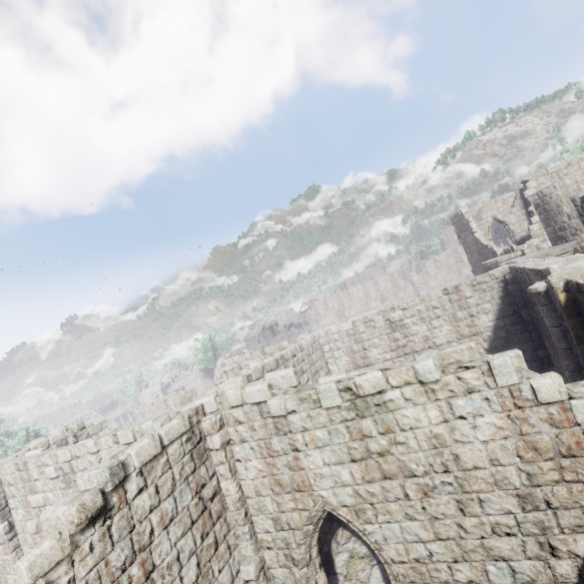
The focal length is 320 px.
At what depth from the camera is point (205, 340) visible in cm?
7555

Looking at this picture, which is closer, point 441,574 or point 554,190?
point 441,574

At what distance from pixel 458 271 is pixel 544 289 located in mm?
42905

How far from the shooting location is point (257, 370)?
10.4 m

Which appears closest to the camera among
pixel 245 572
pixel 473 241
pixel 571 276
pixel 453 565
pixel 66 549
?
pixel 66 549

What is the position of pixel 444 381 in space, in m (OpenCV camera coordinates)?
(2.77, 1.64, 5.78)

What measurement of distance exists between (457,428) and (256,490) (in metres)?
4.70

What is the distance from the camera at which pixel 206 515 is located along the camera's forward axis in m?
6.88

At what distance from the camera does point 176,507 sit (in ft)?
20.8

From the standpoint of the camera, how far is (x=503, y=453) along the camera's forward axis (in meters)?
5.45

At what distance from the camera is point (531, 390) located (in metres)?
5.27

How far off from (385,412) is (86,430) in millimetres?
14650

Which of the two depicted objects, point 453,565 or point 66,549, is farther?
point 453,565

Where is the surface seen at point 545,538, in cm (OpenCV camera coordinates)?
(426, 415, 535)

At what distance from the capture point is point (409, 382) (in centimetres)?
600

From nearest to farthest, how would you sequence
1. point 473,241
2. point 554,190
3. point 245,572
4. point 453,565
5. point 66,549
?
point 66,549 < point 453,565 < point 245,572 < point 554,190 < point 473,241

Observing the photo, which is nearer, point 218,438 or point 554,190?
point 218,438

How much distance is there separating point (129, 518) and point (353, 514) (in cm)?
427

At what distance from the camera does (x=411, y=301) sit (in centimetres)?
1486

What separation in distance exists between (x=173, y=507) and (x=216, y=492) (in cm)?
121

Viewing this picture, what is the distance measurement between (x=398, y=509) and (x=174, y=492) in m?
4.44

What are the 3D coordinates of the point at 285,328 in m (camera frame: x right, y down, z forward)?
(-1.65, 8.95, 76.38)

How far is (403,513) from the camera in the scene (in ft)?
20.4
